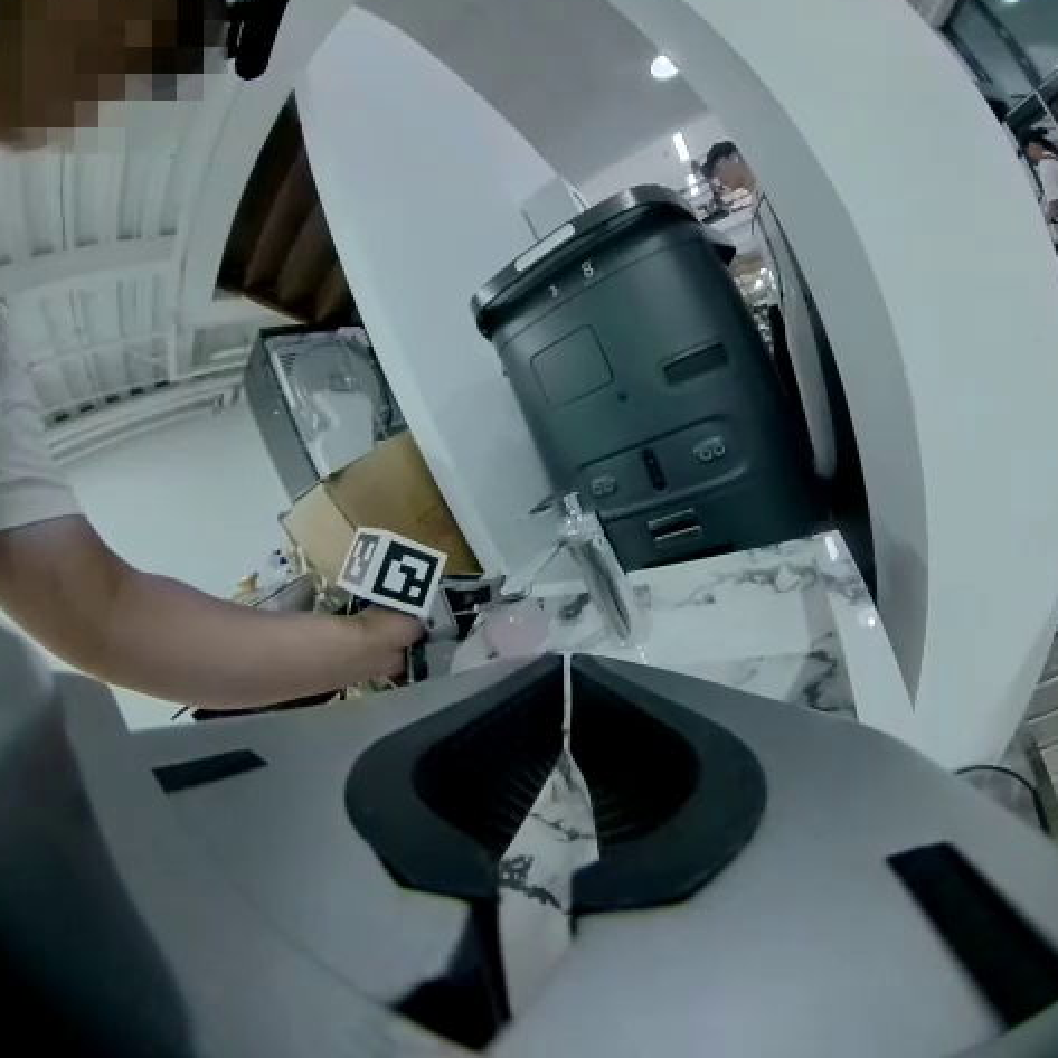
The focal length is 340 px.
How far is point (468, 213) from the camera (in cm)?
109.9
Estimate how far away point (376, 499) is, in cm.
72.6
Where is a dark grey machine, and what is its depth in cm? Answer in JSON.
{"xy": [638, 367], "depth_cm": 60.3}
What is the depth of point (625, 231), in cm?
52.5
